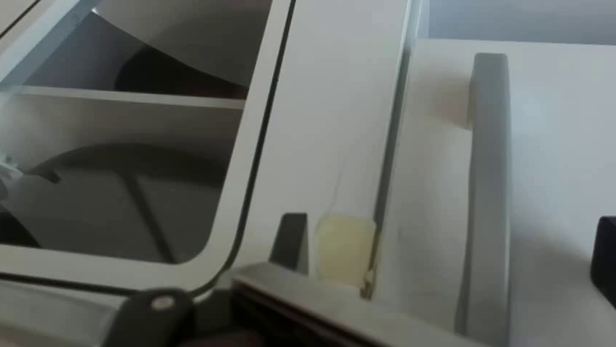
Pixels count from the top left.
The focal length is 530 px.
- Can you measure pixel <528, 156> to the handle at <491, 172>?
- around 1.6 inches
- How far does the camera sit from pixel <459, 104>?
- around 8.4 inches
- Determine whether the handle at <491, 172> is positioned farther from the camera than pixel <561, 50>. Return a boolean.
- false
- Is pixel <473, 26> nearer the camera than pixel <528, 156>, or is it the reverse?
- pixel <528, 156>
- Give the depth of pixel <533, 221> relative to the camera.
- around 7.0 inches
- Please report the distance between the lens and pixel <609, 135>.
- around 7.6 inches
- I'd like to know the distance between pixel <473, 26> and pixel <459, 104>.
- around 5.8 inches
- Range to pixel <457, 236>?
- around 7.0 inches
